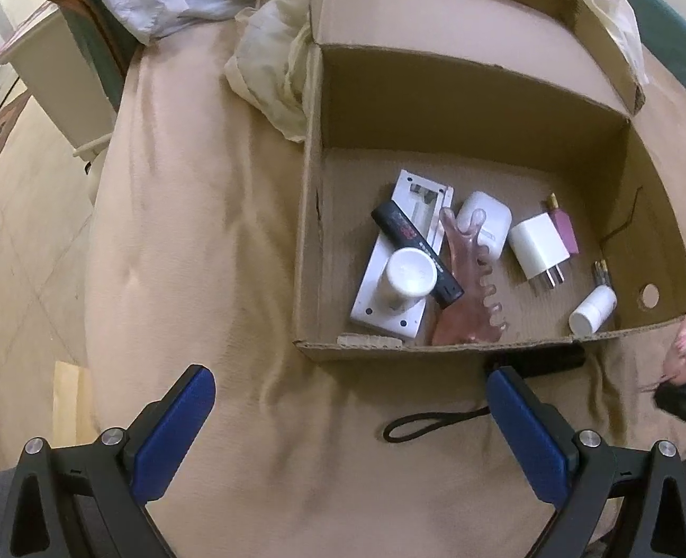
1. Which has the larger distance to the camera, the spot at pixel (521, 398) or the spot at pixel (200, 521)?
The spot at pixel (200, 521)
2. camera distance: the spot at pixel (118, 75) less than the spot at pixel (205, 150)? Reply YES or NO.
NO
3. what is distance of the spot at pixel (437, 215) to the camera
225 millimeters
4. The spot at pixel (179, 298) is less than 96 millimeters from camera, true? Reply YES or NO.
NO
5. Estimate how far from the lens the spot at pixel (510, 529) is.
164 millimeters
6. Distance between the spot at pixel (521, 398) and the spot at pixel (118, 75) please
544 millimeters
